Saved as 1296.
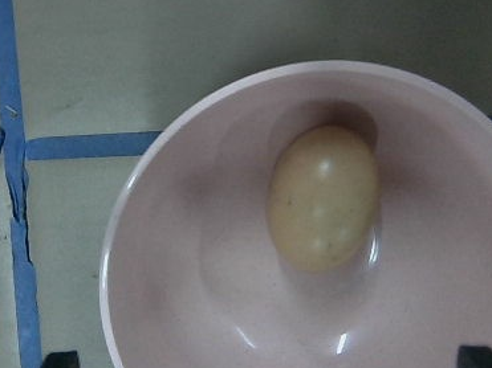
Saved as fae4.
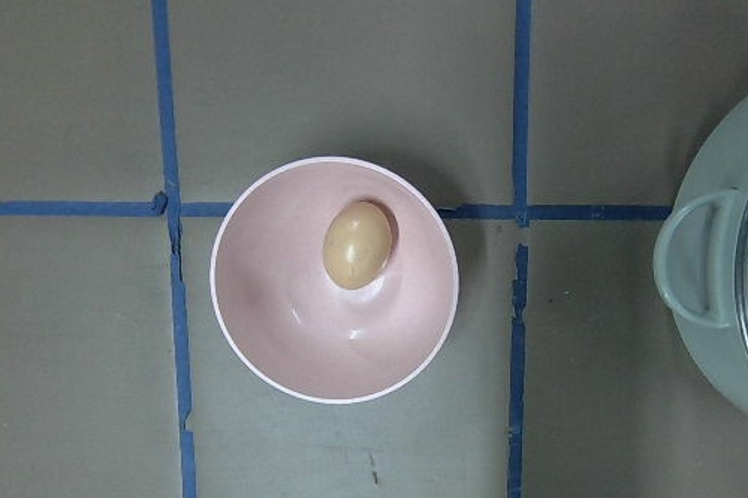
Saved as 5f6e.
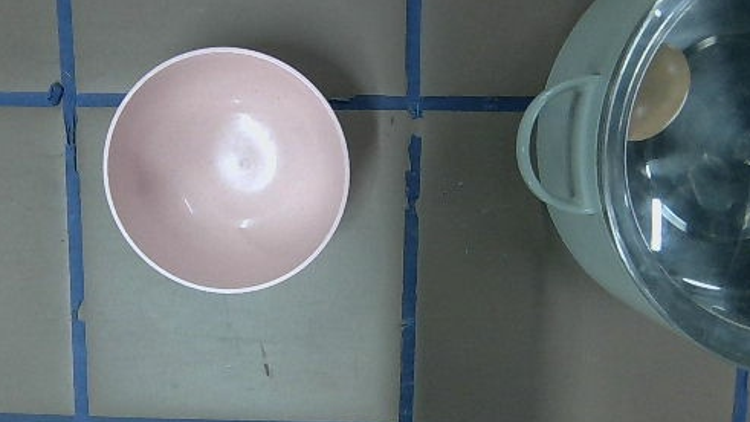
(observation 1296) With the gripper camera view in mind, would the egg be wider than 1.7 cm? Yep
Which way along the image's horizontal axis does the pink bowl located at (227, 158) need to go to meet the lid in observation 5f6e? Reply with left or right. Right
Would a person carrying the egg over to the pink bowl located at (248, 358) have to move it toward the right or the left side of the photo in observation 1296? Left
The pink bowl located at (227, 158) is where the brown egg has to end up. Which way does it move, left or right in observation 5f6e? Left
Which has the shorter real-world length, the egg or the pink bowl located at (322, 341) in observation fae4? The egg
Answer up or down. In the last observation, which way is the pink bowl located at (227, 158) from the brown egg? Down
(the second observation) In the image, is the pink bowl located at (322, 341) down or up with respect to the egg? Down
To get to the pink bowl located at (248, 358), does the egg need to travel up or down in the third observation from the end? Down
